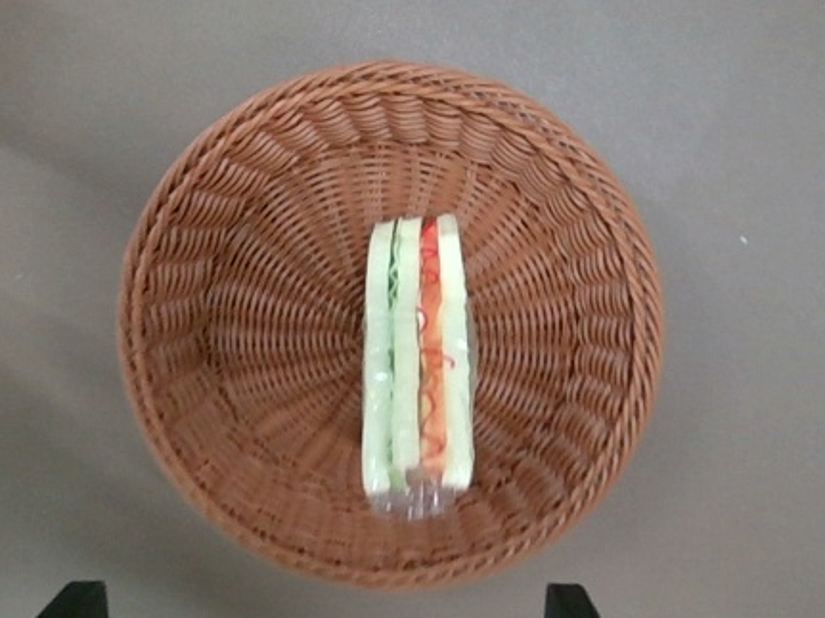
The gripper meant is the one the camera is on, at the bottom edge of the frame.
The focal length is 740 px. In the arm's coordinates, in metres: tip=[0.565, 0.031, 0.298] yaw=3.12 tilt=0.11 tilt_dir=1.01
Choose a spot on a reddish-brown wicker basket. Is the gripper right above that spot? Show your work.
Reddish-brown wicker basket: pixel (244, 270)
Going straight down, the gripper lands at: (384, 352)
Gap right in the image ≈ -0.087 m
Gap up in the image ≈ 0.030 m
Image right, in the arm's axes = (cos(yaw), sin(yaw)) = (cos(3.12), sin(3.12)) = (-1.000, 0.022)
Image up, in the arm's axes = (-sin(yaw), cos(yaw)) = (-0.022, -1.000)
Move = gap right * image right + gap up * image up = -0.087 * (-1.000, 0.022) + 0.030 * (-0.022, -1.000) = (0.086, -0.032) m
New position = tip + move = (0.565, 0.031) + (0.086, -0.032) = (0.651, -0.001) m
Distance to move = sqrt(0.086^2 + (-0.032)^2) = 0.092 m
Lined up (within 0.02 m)? 0.092 >= 0.02, so no
